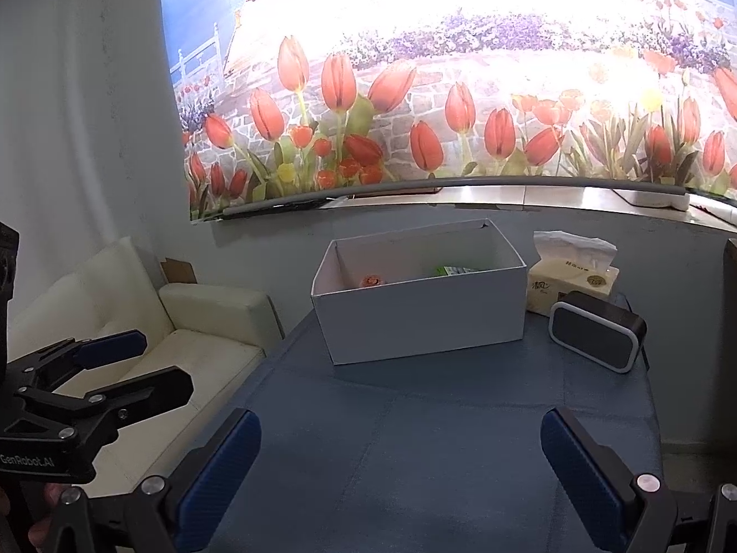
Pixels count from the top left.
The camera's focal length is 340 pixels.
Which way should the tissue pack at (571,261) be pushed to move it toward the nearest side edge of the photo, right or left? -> Right.
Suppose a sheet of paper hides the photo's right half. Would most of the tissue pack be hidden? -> Yes.
